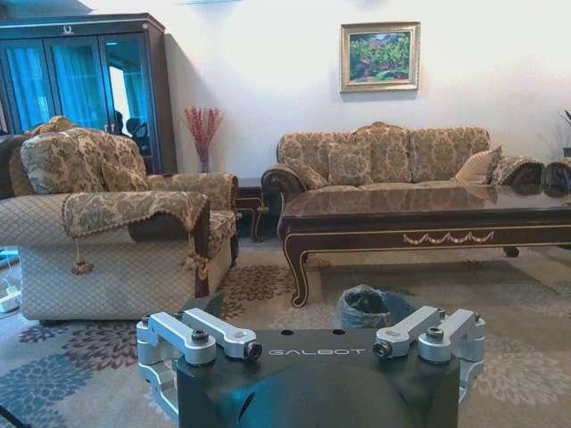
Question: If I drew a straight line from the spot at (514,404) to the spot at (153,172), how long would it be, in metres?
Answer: 3.277

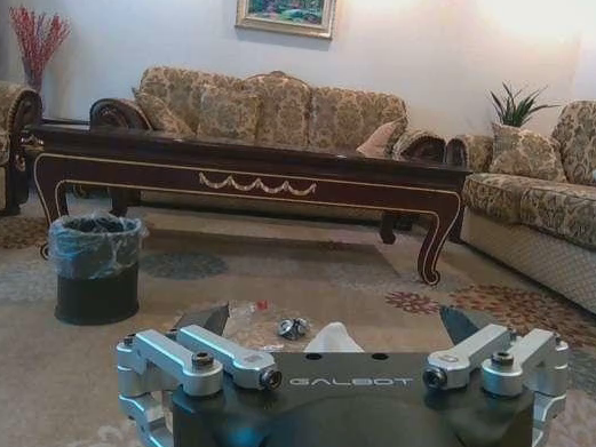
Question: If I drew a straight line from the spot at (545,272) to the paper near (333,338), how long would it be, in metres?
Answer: 1.188

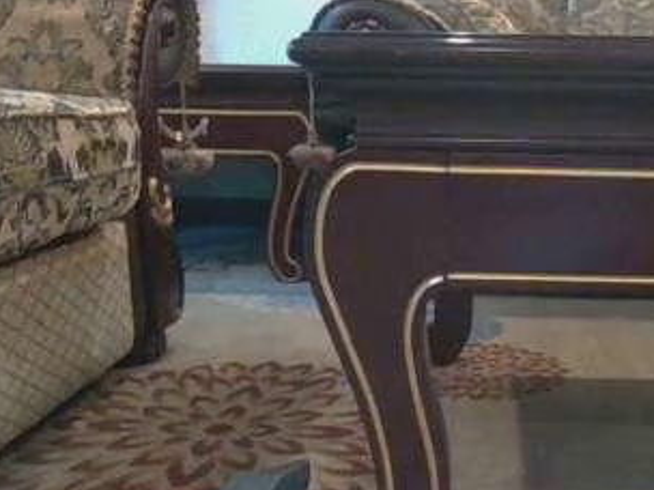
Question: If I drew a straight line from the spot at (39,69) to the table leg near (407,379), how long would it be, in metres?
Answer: 0.860

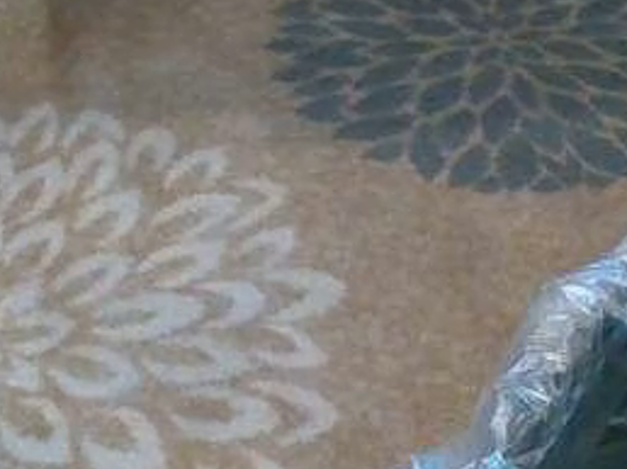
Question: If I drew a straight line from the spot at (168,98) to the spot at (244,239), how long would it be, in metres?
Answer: 0.163

